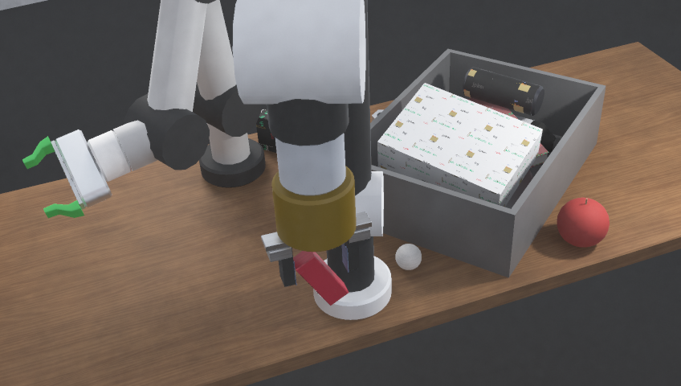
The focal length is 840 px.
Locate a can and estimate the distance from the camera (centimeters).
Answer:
(503, 91), 144.4 centimeters

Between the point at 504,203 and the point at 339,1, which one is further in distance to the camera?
the point at 504,203

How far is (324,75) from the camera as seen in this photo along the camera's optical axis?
632 millimetres

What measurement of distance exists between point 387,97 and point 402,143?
77.29 inches

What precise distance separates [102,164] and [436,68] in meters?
0.638

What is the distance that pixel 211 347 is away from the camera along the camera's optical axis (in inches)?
46.21

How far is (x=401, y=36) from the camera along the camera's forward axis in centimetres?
364.5

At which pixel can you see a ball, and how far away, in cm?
(408, 256), 125.3 cm

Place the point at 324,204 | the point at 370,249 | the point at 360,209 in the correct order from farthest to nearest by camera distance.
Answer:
the point at 370,249, the point at 360,209, the point at 324,204

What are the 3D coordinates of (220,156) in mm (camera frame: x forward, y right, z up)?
(1456, -207, 63)

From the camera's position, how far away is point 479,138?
51.49 inches

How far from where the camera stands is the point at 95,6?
4051 mm

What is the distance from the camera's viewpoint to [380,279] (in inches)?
47.85

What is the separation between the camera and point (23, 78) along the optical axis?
3.514 meters

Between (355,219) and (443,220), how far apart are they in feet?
1.715

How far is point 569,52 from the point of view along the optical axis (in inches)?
136.22

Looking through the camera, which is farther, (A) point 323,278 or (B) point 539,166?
(B) point 539,166

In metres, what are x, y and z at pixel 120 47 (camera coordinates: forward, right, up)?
(3.697, -0.964, 0.640)

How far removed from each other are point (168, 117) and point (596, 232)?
0.653m
